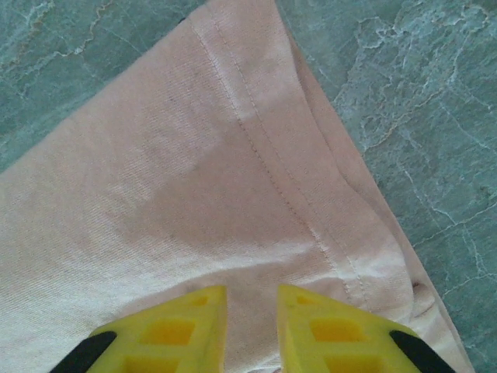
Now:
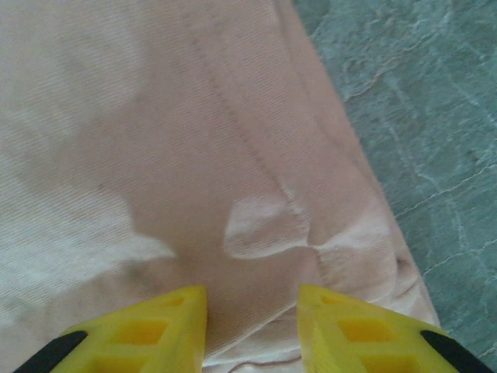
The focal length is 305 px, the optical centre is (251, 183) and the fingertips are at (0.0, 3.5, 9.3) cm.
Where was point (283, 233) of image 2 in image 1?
[312, 267]
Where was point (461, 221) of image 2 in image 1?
[477, 249]
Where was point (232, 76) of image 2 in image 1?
[268, 142]
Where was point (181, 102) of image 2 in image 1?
[229, 167]
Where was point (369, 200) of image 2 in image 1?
[385, 237]
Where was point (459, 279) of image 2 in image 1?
[478, 299]
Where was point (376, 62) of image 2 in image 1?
[390, 118]
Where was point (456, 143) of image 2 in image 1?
[468, 181]
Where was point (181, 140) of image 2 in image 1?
[230, 196]
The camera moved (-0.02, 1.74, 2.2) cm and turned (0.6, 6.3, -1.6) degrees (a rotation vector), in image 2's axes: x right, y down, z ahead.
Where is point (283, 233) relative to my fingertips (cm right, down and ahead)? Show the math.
In image 1: (312, 267)
Lens distortion: small
With the camera's turn undone = (312, 267) rotated by (-0.6, -6.3, 1.6) degrees = (276, 270)
Parallax in y = 270 - 233 = 37 px
Pixels from centre = 270 - 183 = 87 px
Depth = (focal length * move down - pixels from centre * move ahead) / parallax = (305 * 1.74 - 87 * 2.2) / 37 = (530.7 - 191.4) / 37 = 339.3 / 37 = 9.2 cm
Right of the camera = (x - centre x) * depth / focal length = (283 - 251) * 9.2 / 305 = 1.0 cm
Down from the camera = (y - centre y) * depth / focal length = (233 - 183) * 9.2 / 305 = 1.5 cm
Offset = (right, down, depth) - fingertips = (1.0, 1.5, 9.2) - (0.0, 3.5, 9.3) = (1.0, -2.0, -0.1) cm
Is that point where the fingertips would close? no
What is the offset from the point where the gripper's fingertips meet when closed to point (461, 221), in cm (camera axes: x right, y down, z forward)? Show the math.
In image 1: (477, 249)
Lens distortion: small
With the camera's turn undone = (477, 249) rotated by (-0.6, -6.3, 1.6) degrees = (427, 253)
Parallax in x = 427 - 461 = -34 px
Pixels from centre = 427 - 251 = 176 px
Depth = (focal length * move right - pixels from centre * move ahead) / parallax = (305 * (-0.02) - 176 * 2.2) / (-34) = (-6.1 - 387.2) / (-34) = -393.3 / (-34) = 11.6 cm
Right of the camera = (x - centre x) * depth / focal length = (461 - 251) * 11.6 / 305 = 8.0 cm
Down from the camera = (y - centre y) * depth / focal length = (221 - 183) * 11.6 / 305 = 1.4 cm
Offset = (right, down, depth) - fingertips = (8.0, 1.4, 11.6) - (0.0, 3.5, 9.3) = (8.0, -2.1, 2.3) cm
Is that point where the fingertips would close? no
